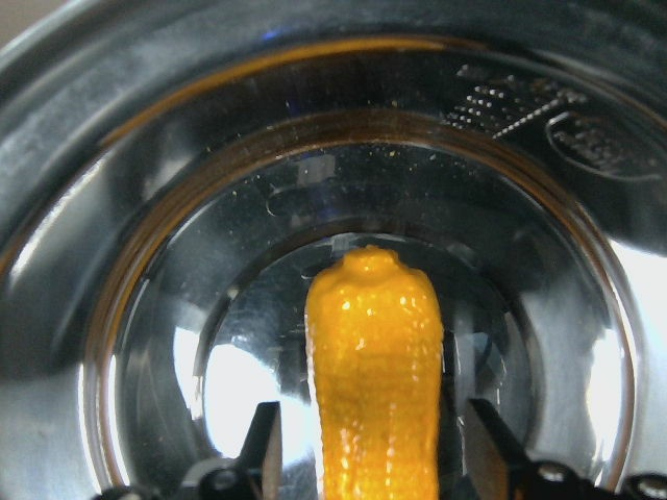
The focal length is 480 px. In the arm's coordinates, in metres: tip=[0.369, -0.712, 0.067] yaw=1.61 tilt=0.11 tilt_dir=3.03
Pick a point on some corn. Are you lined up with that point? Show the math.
Corn: at (373, 327)
Spot straight below the gripper: (372, 427)
Error right in the picture ≈ 0.000 m
Error up in the picture ≈ 0.035 m
Picture right, in the arm's axes = (cos(yaw), sin(yaw)) = (cos(1.61), sin(1.61)) = (-0.039, 0.999)
Picture up, in the arm's axes = (-sin(yaw), cos(yaw)) = (-0.999, -0.039)
Move = error right × picture right + error up × picture up = 0.000 × (-0.039, 0.999) + 0.035 × (-0.999, -0.039) = (-0.035, -0.001) m
Goal = tip + move = (0.369, -0.712) + (-0.035, -0.001) = (0.334, -0.713) m
Length of the move = √((-0.035)² + (-0.001)²) = 0.035 m
Lined up (within 0.02 m)? 0.035 ≥ 0.02, so no
